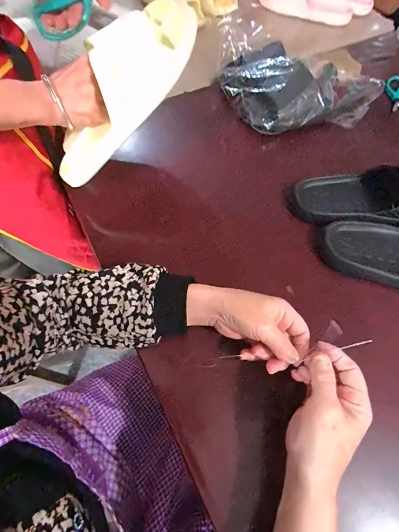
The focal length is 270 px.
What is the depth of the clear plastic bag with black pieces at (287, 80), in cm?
57.4
